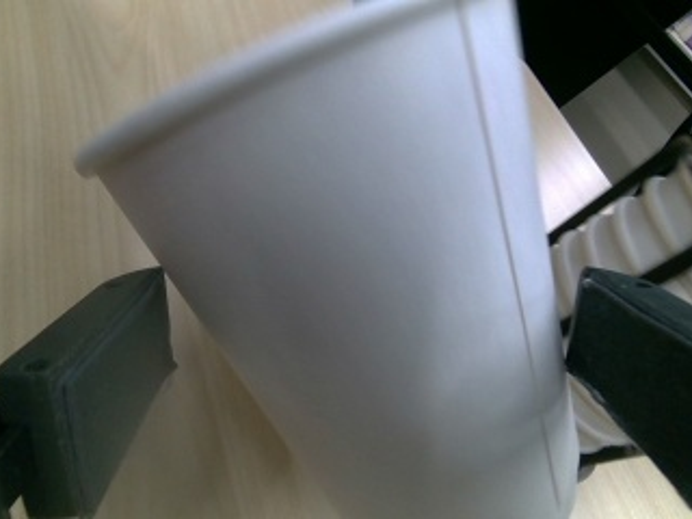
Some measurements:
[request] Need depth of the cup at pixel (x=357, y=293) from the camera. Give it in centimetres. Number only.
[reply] 6.7
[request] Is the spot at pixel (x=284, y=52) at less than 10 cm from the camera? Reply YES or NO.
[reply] YES
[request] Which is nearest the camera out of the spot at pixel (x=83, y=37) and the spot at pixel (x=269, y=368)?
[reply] spot at pixel (x=269, y=368)
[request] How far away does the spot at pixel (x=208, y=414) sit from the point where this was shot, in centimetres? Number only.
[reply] 14.9
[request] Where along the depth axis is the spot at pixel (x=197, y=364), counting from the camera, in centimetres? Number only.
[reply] 15.5
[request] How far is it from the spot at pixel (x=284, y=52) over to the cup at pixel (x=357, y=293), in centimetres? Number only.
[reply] 3.3
